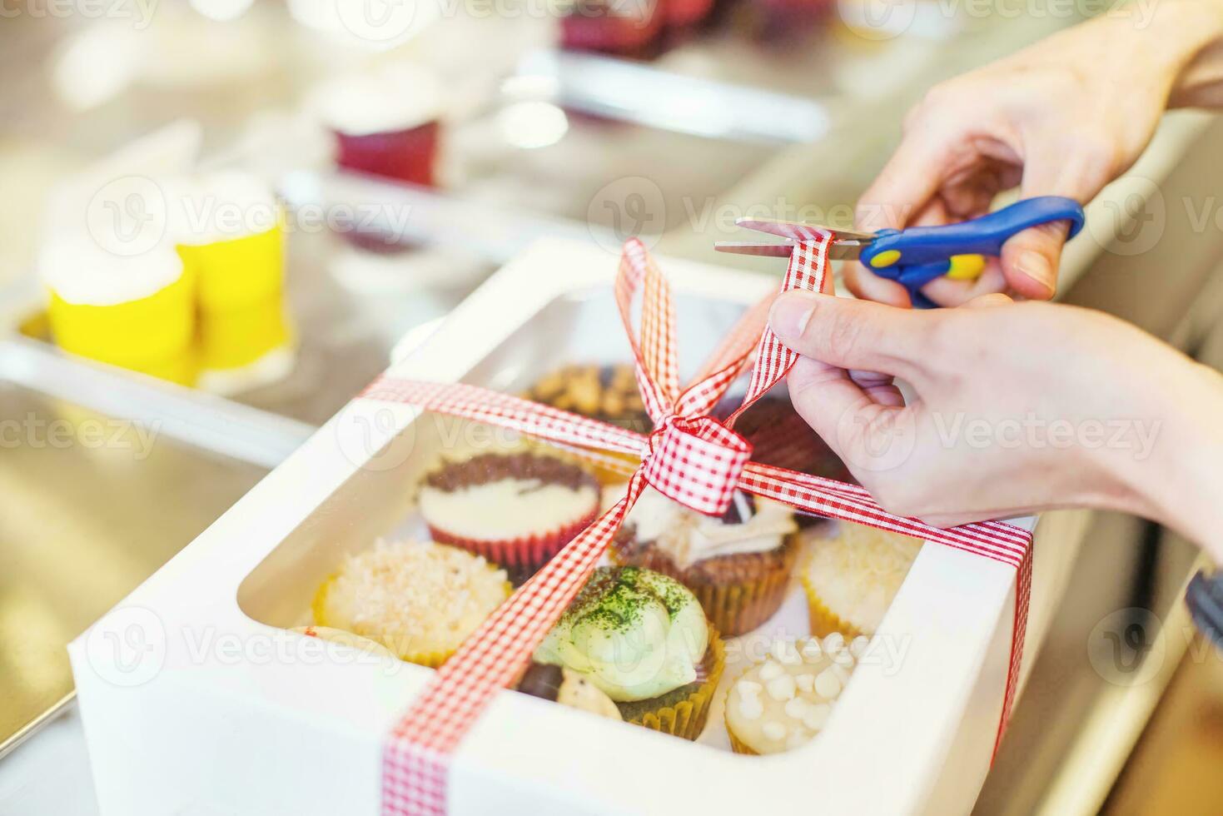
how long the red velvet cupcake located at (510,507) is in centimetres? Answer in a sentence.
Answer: At its longest, the red velvet cupcake located at (510,507) measures roughly 6.5 centimetres.
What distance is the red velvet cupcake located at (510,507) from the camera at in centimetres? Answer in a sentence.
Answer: The red velvet cupcake located at (510,507) is at a depth of 66.6 centimetres.
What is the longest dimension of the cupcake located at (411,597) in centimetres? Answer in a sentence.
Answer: Physically, the cupcake located at (411,597) is about 6.7 centimetres in length.
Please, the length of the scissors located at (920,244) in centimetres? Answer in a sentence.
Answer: Lengthwise, the scissors located at (920,244) comes in at around 14.0 centimetres.
